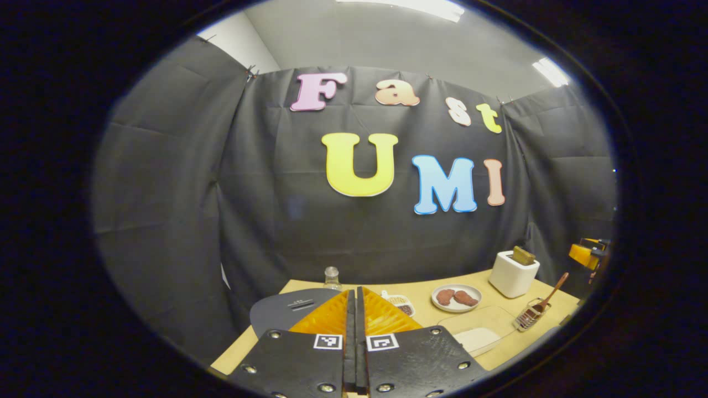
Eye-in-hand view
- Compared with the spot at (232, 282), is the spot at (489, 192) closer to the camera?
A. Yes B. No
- B. No
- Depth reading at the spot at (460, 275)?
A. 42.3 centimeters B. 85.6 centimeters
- B. 85.6 centimeters
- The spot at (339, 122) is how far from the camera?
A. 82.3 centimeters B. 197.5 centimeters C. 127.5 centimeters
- A. 82.3 centimeters
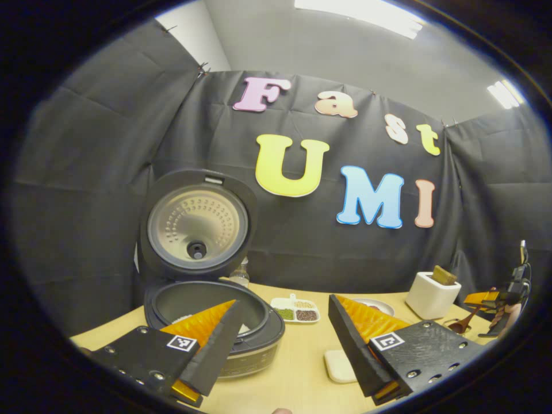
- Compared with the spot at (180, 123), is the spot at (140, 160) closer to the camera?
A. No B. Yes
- B. Yes
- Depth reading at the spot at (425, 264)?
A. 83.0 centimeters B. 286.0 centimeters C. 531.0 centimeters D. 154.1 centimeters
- A. 83.0 centimeters
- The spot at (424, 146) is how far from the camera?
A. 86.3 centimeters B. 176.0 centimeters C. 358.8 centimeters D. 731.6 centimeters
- A. 86.3 centimeters
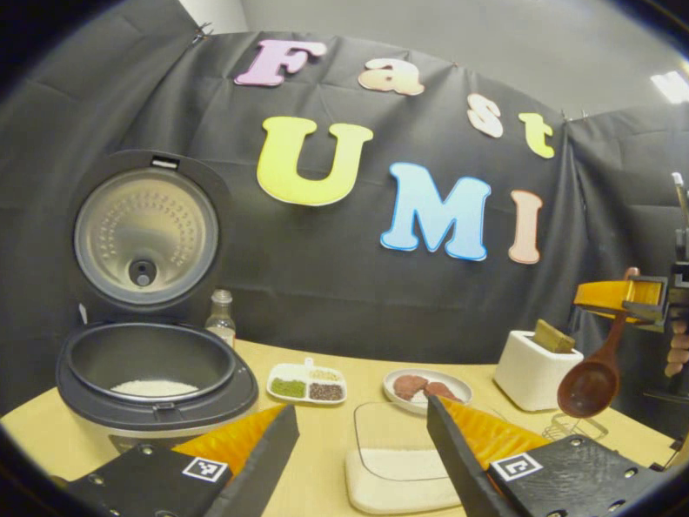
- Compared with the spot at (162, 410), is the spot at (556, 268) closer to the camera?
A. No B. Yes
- A. No
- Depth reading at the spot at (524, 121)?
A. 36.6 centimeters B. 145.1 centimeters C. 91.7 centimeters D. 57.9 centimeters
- C. 91.7 centimeters
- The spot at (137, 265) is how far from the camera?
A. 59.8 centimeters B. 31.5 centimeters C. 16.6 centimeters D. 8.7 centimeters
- B. 31.5 centimeters
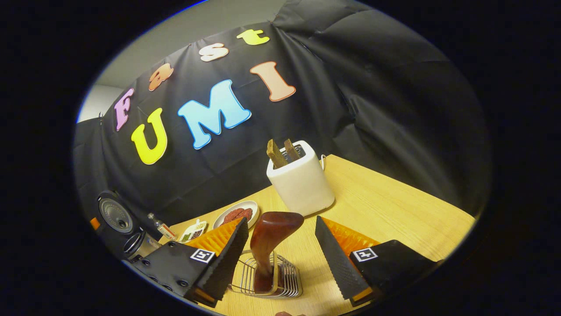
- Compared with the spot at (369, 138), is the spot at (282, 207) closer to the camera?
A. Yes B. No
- A. Yes
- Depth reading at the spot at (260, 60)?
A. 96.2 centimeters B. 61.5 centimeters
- B. 61.5 centimeters
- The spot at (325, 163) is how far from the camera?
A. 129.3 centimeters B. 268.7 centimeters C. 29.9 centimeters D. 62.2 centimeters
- D. 62.2 centimeters
